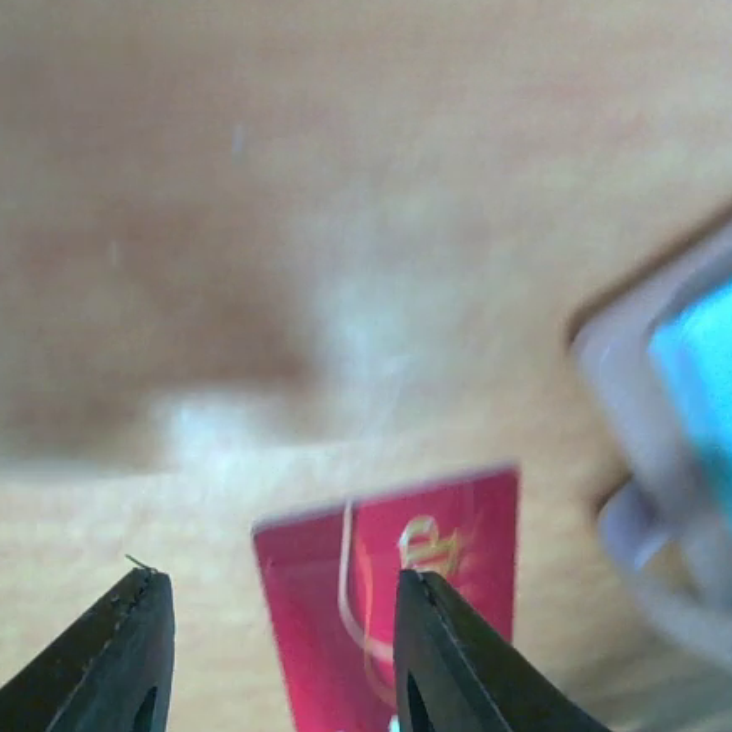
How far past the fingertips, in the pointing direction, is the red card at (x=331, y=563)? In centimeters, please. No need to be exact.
Approximately 3 cm.
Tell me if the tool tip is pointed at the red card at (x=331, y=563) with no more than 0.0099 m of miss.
no
